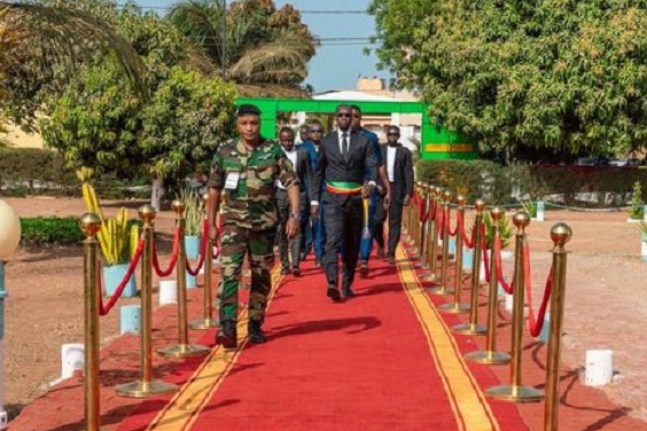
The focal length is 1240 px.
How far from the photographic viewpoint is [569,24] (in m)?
35.4

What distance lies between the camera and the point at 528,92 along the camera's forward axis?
1384 inches

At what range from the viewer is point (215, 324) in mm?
11291

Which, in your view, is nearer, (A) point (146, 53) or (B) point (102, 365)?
(B) point (102, 365)

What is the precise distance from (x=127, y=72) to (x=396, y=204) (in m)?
3.89

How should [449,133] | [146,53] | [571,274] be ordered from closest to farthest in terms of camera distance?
[571,274]
[146,53]
[449,133]

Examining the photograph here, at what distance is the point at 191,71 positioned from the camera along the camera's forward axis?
3495 cm

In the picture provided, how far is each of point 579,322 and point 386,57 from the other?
1734 inches

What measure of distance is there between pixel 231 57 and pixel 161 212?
2272 cm

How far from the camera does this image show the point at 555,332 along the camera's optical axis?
667cm

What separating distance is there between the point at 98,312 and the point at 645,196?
33.0 metres

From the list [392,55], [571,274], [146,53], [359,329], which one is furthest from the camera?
[392,55]

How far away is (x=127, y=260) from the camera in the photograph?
1574 cm

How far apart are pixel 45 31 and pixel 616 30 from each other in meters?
23.3

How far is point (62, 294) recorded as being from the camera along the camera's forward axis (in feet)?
52.0

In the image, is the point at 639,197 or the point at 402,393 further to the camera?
the point at 639,197

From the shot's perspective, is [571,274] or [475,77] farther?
[475,77]

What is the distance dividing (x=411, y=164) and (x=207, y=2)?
3890 centimetres

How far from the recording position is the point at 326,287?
14.2 meters

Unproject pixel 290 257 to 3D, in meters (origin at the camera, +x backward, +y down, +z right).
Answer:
(-16.38, 0.55, -0.43)

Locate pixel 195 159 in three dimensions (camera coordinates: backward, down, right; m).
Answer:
(-33.18, -1.48, -3.41)

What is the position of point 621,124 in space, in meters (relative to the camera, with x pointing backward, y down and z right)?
(-34.56, -2.55, 8.31)

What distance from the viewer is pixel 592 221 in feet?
104
